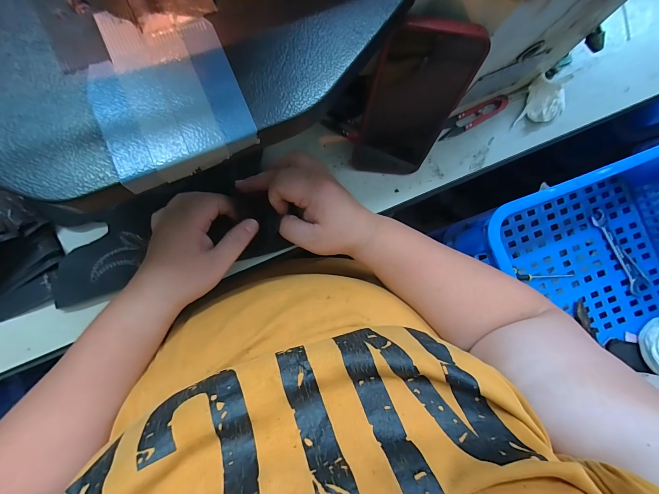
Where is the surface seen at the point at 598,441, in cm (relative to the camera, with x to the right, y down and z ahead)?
(15.0, 10.9, 17.3)

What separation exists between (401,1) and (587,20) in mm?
224

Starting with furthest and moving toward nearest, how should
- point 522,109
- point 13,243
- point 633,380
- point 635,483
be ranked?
point 522,109 > point 13,243 > point 633,380 > point 635,483

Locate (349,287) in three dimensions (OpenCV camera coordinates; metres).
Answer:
(0.020, 0.040, 0.315)

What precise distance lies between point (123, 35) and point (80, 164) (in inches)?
3.01

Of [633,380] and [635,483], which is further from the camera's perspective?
[633,380]

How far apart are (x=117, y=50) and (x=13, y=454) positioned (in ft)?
0.944

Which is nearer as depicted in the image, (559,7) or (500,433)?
(500,433)

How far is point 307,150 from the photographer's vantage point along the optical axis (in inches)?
14.60

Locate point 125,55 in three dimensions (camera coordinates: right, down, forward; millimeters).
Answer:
(-112, -105, 176)

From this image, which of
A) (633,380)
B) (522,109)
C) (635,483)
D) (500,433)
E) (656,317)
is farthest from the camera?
(656,317)

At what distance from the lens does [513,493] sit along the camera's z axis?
153 millimetres

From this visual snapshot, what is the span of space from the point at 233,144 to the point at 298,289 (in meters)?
0.156

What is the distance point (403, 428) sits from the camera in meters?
0.185

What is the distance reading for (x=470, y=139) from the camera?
1.298 ft

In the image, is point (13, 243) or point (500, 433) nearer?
point (500, 433)

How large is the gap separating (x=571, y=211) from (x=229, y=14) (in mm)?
654

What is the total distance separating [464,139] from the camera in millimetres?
395

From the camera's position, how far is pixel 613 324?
0.574 meters

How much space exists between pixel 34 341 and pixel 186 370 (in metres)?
0.196

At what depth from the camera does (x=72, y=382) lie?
0.250 metres

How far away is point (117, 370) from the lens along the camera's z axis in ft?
0.863

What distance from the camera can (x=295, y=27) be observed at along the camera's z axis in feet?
0.623
